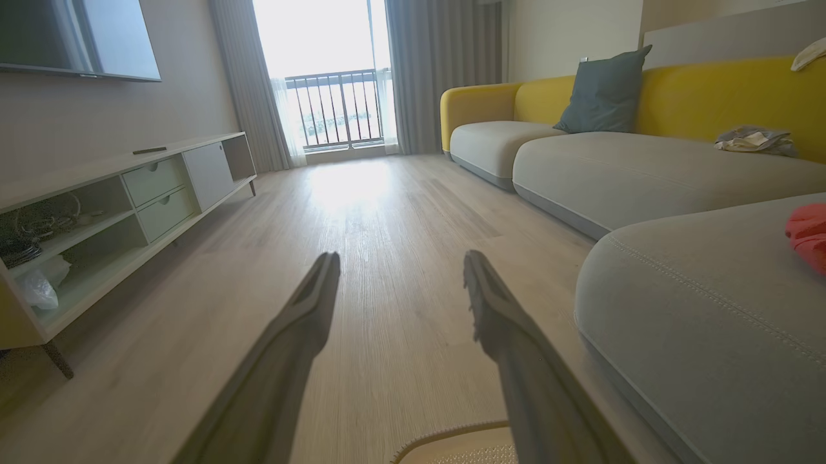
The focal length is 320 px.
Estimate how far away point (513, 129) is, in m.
2.027
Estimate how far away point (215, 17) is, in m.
2.809
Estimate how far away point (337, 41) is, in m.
3.239
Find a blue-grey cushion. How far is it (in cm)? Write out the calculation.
Position in the image: (601, 111)
Opposite edges: (575, 81), (639, 95)
Span in pixels = sqrt((639 - 575)**2 + (95 - 81)**2) = 66 px
Actual span ~ 35.0 cm
Depth = focal length * actual span / span in pixels = 320 * 35.0 / 66 = 169.7 cm
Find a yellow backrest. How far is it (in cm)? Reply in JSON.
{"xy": [704, 98], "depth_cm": 124.0}
